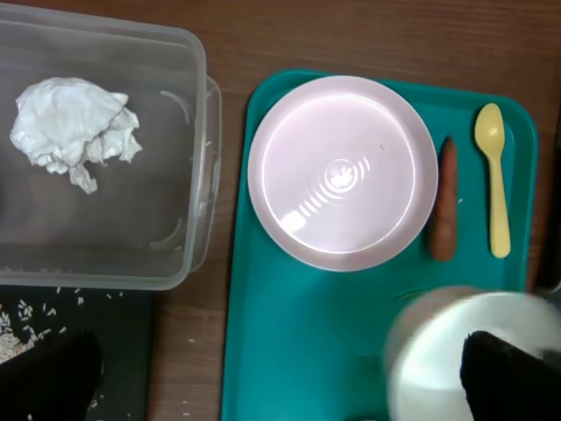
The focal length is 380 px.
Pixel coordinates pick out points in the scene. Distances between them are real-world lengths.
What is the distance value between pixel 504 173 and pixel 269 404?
34.2 centimetres

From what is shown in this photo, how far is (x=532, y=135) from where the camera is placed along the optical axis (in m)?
0.390

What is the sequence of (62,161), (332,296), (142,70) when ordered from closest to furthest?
1. (62,161)
2. (142,70)
3. (332,296)

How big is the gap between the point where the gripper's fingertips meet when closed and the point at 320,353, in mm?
311

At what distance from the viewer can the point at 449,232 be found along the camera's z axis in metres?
0.371

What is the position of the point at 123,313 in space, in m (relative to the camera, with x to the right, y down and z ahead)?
(-0.149, 0.098, 0.360)

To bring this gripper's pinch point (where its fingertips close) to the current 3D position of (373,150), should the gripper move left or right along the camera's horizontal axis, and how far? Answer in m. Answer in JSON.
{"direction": "right", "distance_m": 0.094}

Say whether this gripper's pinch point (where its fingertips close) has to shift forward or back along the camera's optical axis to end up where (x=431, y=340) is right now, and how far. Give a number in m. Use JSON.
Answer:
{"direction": "forward", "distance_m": 0.160}

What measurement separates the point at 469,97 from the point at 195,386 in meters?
0.399

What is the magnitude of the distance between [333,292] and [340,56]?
23.9 centimetres

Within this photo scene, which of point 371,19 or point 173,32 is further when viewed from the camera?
point 371,19

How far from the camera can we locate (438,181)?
1.257ft

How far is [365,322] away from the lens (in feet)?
1.270

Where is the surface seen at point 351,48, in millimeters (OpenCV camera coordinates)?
(72, -164, 385)

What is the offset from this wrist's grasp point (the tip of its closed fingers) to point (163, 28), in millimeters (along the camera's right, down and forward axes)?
(-81, -160, 169)

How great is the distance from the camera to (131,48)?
12.18 inches

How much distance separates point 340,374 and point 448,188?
0.712 ft

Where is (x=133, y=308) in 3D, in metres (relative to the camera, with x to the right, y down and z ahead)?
(-0.139, 0.093, 0.360)

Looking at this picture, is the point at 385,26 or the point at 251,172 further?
the point at 385,26

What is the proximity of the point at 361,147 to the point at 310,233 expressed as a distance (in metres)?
0.100

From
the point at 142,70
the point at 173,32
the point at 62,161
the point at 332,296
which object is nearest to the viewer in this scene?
the point at 173,32

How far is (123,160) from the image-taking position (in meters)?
0.360

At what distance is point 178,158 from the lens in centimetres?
36.5

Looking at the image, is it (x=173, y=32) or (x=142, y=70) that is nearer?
(x=173, y=32)

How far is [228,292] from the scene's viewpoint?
1.226 feet

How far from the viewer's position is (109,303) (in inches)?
14.11

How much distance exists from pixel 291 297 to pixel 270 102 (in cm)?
19.3
